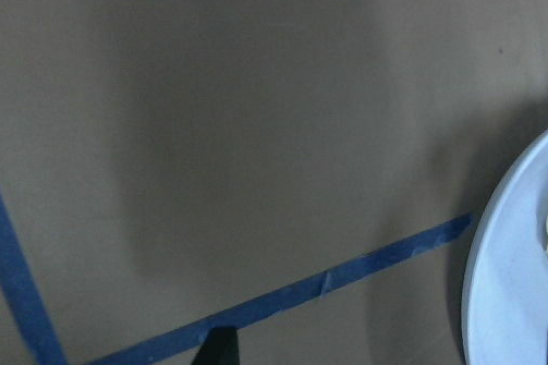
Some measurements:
Along the tool axis, the plate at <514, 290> sits beyond the tool tip by 10 centimeters.
Taken left-right from the claw, the plate is located 7 centimeters right.
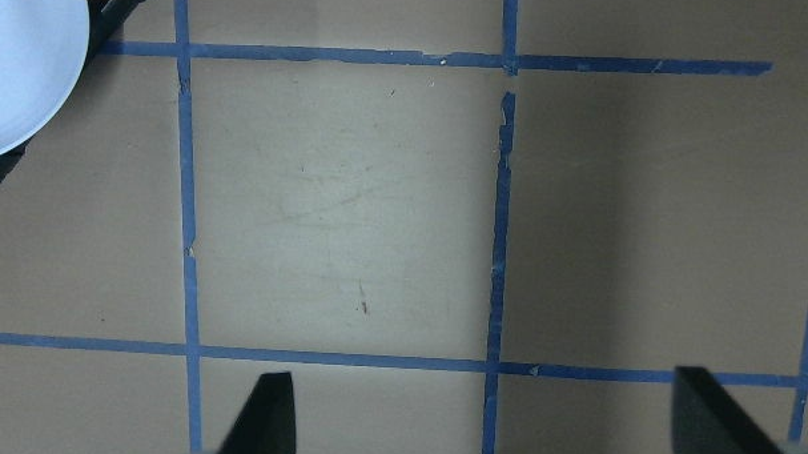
Along the tool axis, the plate at <43, 27> sits beyond the tool tip by 28 centimeters.
Taken left-right from the claw, the plate at <43, 27> is located 28 centimeters left.
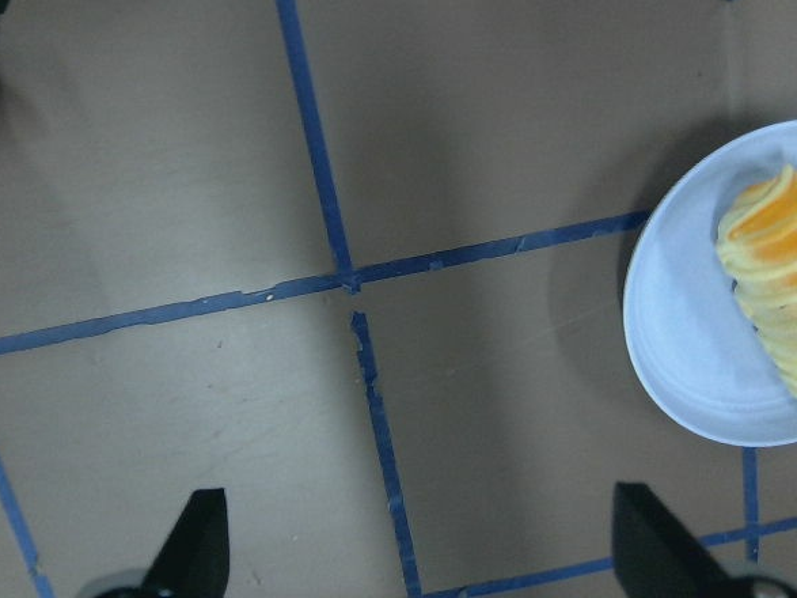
Along the tool axis, the plate at <702, 363> sits beyond the tool tip by 24 centimeters.
Taken left-right from the claw, the plate at <702, 363> is located 20 centimeters right.
